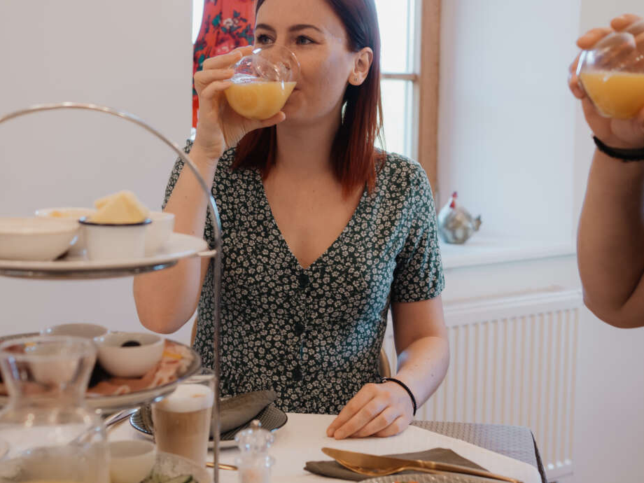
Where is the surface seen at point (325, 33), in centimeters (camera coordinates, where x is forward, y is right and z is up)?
(185, 1, 42)

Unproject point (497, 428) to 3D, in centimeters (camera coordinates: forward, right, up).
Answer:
(153, 29, -31)

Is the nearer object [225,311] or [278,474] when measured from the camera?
[278,474]

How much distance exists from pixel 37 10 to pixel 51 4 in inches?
1.5

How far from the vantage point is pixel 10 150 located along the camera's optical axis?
7.40 ft

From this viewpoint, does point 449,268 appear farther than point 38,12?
Yes

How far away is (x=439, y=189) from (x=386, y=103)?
408 millimetres

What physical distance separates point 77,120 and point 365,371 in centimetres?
104

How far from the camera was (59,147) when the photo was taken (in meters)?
2.32

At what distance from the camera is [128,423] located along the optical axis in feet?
4.66

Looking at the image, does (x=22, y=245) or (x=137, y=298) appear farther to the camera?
(x=137, y=298)

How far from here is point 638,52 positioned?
1.18m

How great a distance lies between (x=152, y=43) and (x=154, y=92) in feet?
0.43

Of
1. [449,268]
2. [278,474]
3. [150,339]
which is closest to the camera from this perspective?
[150,339]

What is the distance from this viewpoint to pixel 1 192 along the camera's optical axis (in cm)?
225

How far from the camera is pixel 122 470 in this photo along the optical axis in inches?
39.1

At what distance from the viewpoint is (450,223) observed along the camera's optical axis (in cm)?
321

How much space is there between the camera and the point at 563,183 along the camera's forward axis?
10.4ft

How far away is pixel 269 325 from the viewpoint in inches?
71.6

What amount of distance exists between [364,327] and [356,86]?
0.54 meters

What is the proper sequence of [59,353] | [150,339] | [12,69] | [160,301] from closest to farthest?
[59,353] → [150,339] → [160,301] → [12,69]

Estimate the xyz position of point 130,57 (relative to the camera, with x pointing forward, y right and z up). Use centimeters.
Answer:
(240, -50, 48)

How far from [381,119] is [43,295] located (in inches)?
38.1
